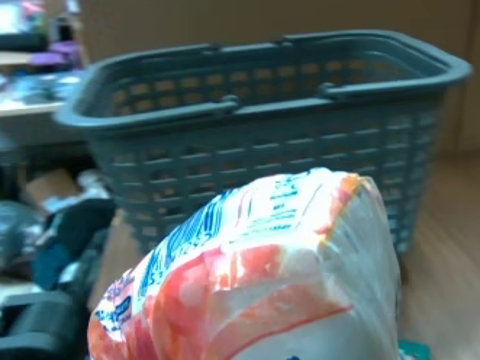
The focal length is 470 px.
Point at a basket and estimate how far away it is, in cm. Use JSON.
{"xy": [203, 118], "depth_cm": 44.4}
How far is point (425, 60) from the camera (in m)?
0.57
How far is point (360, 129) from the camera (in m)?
0.50
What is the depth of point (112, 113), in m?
0.65
